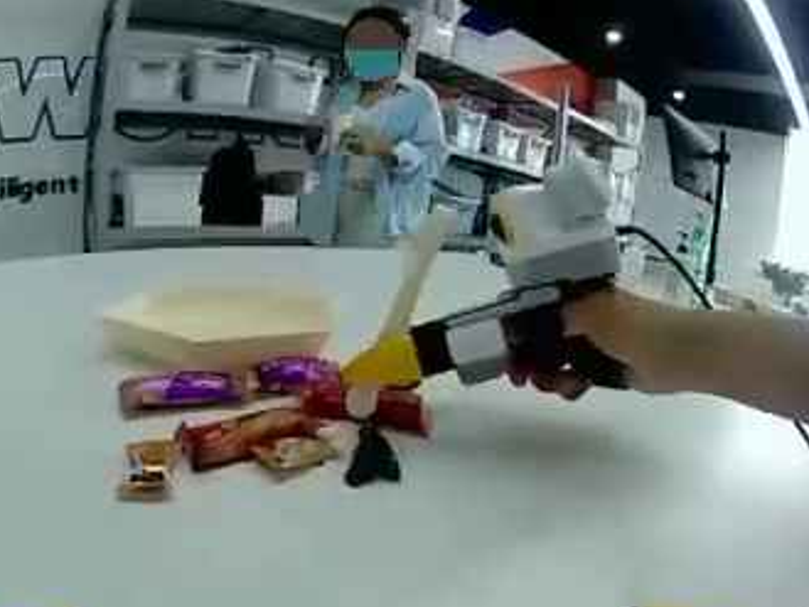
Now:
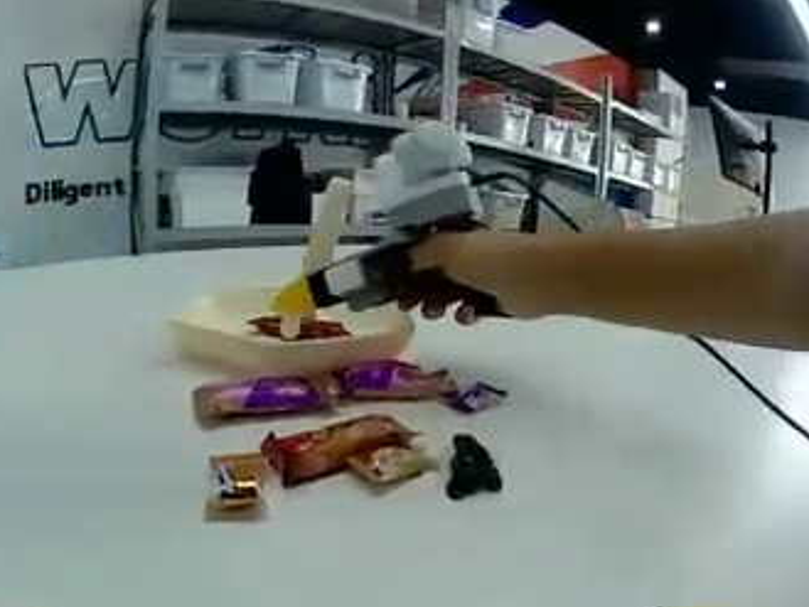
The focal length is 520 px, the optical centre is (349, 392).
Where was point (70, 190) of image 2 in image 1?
[25, 187]
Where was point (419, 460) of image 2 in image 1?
[322, 450]
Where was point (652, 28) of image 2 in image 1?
[613, 37]
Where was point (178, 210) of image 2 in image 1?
[130, 209]
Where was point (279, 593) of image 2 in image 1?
[175, 566]
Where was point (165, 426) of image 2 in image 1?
[92, 417]
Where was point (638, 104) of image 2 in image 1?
[594, 113]
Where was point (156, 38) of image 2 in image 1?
[116, 35]
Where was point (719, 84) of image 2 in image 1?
[677, 95]
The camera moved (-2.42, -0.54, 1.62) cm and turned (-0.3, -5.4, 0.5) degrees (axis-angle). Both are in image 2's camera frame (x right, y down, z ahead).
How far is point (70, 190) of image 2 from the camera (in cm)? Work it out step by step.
Same point in image 1: (25, 187)
Lens distortion: too large to triangulate
Estimated depth ≈ 236.4 cm
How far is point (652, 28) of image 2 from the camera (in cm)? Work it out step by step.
Same point in image 1: (613, 37)
Lens distortion: too large to triangulate
Estimated depth ≈ 321.1 cm
